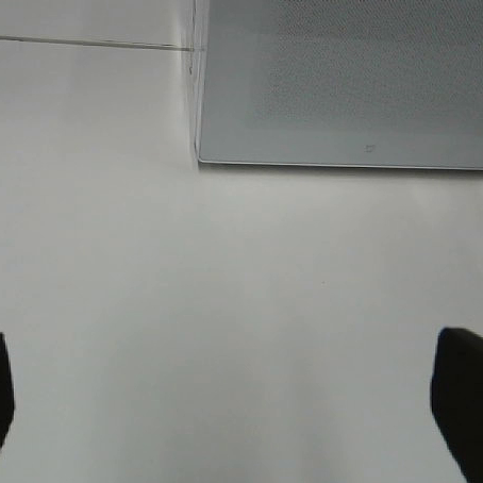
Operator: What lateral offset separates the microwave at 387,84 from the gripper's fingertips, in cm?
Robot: 14.6 cm right.
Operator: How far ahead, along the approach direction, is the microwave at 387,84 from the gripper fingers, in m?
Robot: 0.370 m.
